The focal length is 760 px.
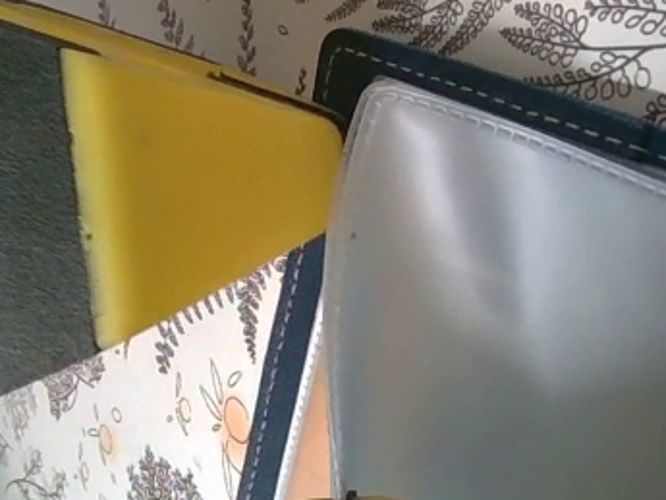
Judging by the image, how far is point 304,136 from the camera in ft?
0.335

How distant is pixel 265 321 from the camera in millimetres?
156

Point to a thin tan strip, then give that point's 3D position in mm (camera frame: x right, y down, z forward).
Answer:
(311,454), at (-4, 39, 144)

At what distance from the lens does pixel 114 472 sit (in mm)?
228

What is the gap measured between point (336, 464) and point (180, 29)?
0.338ft

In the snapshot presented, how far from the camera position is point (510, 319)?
0.103 metres

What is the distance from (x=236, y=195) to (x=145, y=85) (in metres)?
0.018

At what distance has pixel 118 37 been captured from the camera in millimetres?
124

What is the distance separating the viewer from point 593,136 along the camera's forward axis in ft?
0.303

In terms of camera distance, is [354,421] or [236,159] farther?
[354,421]

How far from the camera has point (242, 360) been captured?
164 millimetres

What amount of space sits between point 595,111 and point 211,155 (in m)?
0.048

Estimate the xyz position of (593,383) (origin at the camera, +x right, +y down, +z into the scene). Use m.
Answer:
(0.033, 0.017, 0.095)

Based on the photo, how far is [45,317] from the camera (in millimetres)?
90

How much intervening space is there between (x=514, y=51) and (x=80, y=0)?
15.8cm

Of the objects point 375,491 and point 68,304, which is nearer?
point 68,304

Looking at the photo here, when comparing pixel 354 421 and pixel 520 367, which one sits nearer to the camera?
pixel 520 367

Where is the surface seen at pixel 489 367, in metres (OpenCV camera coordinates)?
(0.022, 0.017, 0.107)

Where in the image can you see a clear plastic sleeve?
(543, 348)
